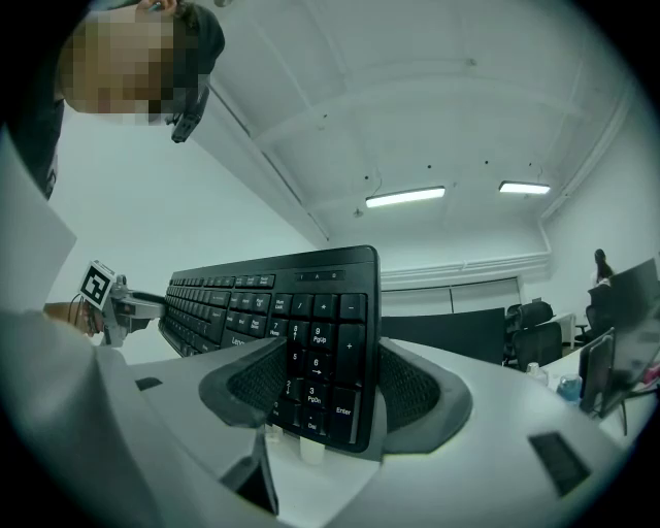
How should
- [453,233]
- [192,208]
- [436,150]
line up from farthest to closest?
[453,233] > [436,150] > [192,208]

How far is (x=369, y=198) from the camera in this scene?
216.4 centimetres

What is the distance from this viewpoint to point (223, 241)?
1213 mm

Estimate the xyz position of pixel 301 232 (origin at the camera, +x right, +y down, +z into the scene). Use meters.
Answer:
(-0.550, -0.593, 2.923)

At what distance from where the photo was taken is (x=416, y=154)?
190.1cm

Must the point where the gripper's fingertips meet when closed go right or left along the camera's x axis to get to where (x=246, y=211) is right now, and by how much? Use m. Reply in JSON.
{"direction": "left", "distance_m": 0.886}

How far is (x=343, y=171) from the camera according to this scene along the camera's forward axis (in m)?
2.355

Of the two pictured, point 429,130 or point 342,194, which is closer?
point 429,130

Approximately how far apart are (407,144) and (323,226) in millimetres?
2401

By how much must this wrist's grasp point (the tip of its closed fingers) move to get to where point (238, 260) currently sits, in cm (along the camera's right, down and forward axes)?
(-85.0, -8.2, 123.2)

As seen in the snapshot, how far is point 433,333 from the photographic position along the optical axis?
17.20 inches

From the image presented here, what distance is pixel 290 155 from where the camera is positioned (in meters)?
2.092

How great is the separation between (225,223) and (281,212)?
1.268 metres

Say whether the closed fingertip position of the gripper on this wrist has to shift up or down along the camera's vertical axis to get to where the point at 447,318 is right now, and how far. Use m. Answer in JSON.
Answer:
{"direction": "down", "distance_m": 0.129}

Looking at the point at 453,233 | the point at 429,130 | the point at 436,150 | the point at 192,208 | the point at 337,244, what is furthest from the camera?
the point at 337,244

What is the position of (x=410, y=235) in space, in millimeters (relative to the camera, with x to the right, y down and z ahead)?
(1726, -598, 3105)

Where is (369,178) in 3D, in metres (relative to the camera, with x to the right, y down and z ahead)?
(0.672, -1.450, 2.442)

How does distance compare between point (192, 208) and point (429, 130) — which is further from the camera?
point (429, 130)

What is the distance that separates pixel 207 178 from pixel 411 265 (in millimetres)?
3337

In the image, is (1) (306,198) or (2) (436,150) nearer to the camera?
(2) (436,150)

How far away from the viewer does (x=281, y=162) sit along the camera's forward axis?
7.239ft

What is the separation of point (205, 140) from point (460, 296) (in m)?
4.874

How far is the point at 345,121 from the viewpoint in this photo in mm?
1601

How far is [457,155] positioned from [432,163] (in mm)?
430

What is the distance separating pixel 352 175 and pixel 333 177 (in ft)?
1.044

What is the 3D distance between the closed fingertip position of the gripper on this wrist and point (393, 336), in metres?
0.475

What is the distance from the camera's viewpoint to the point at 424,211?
2.863 metres
